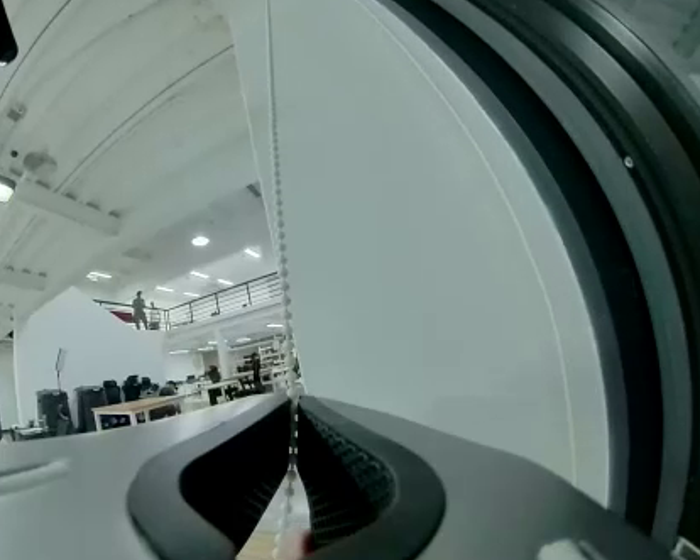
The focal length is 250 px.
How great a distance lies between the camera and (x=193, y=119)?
1210mm

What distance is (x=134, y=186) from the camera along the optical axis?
4.781ft

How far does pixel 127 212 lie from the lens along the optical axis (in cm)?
163.0

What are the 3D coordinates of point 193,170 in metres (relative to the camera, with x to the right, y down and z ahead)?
(-1.145, -0.839, 1.583)

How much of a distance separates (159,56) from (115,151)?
74.6cm

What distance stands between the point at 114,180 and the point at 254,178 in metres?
1.099

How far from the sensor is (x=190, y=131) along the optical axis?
1.272 m

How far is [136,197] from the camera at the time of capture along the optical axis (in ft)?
5.130

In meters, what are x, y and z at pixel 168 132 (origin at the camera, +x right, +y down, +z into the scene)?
(-1.107, -0.946, 1.206)

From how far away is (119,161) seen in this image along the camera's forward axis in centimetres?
119.2

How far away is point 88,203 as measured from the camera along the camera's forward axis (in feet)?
4.429

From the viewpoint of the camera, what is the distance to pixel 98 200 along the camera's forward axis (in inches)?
54.66

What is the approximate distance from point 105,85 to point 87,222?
120.8 cm

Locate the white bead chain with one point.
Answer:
[279,205]
